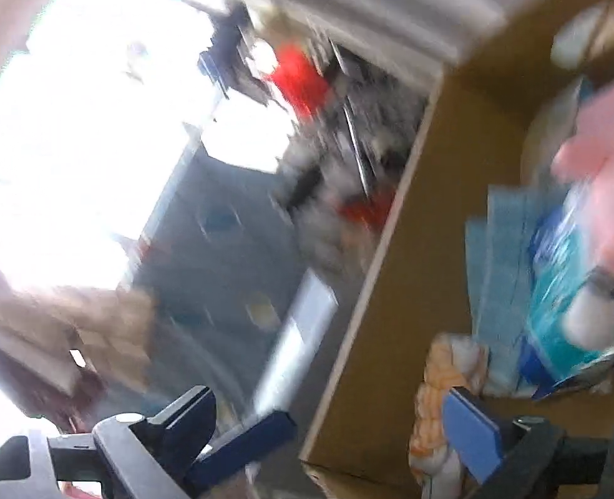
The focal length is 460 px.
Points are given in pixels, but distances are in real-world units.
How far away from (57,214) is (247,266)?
44.62 inches

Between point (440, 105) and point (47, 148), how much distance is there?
2.557 m

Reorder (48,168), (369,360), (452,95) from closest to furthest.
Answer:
(369,360), (452,95), (48,168)

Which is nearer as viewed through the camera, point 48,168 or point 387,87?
point 387,87

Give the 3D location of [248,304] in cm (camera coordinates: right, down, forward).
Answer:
(-29.3, 27.1, 229.1)

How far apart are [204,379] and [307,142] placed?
1.348m

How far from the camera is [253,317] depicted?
90.30 inches

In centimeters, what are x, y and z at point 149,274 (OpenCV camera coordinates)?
(-77.3, 11.4, 219.7)

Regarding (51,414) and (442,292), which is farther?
(51,414)

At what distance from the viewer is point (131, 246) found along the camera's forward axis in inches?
94.04

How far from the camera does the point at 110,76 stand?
242.3 cm

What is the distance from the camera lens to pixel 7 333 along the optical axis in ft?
4.935

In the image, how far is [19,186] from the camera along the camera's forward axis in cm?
228.8

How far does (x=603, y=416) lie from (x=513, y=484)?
201 millimetres

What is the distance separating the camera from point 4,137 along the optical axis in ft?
7.459

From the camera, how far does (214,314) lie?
7.388 ft

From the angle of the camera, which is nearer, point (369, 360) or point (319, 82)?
point (369, 360)

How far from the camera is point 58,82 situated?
2361mm

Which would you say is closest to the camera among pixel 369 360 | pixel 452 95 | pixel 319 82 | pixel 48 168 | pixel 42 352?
pixel 369 360

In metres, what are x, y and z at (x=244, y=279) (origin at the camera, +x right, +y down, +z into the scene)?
(-0.311, 0.147, 2.295)

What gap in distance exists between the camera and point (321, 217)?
7.474 feet

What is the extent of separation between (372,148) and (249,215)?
727 millimetres

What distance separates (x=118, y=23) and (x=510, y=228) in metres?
2.825
